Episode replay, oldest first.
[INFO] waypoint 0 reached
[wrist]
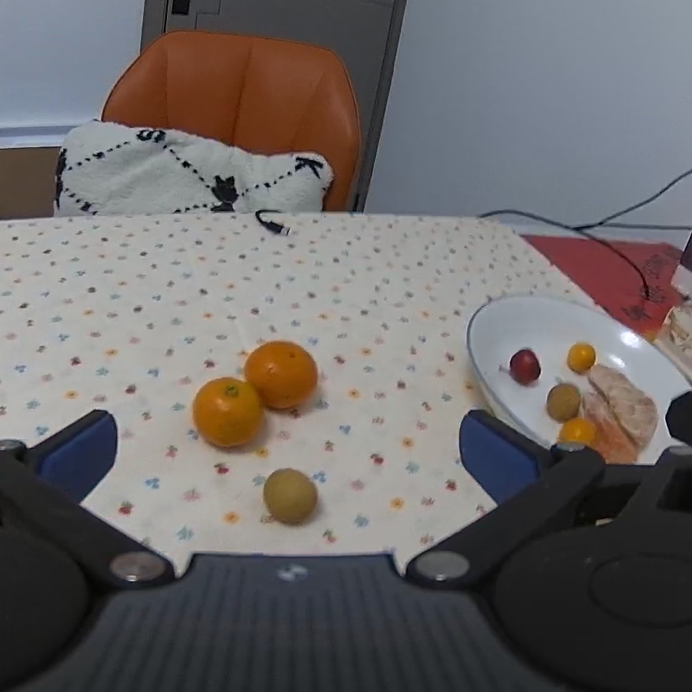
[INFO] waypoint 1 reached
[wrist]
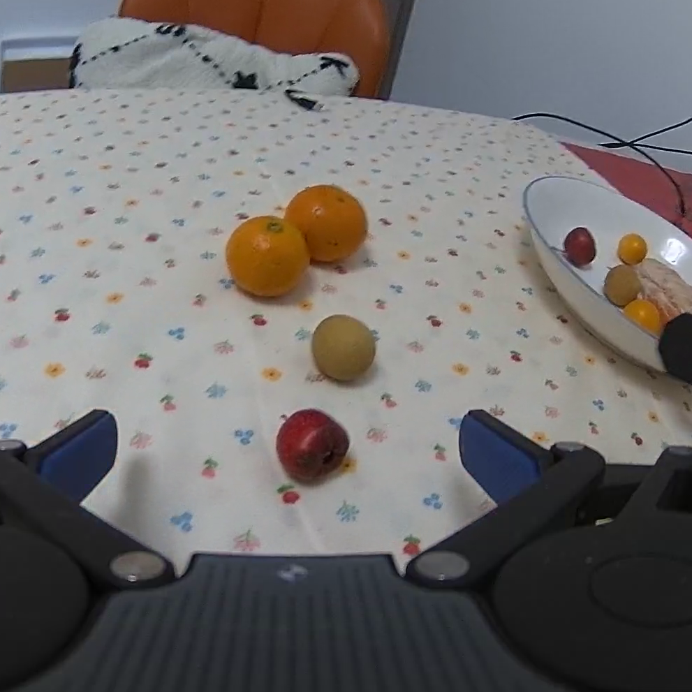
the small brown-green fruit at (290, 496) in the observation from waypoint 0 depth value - 0.237 m.
